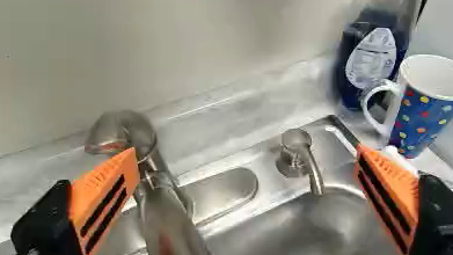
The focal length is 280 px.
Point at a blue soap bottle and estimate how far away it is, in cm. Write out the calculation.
Pixel: (384, 13)
Edges: (344, 30), (406, 50)
Size in the image = √((406 − 344)² + (50 − 30)²) = 65 px
Real size ≈ 8.6 cm
Depth = focal length × real size ÷ size in the image = 280 × 8.6 ÷ 65 = 37.0 cm
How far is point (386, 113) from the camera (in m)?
0.419
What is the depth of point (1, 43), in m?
0.264
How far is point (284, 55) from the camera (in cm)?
43.3
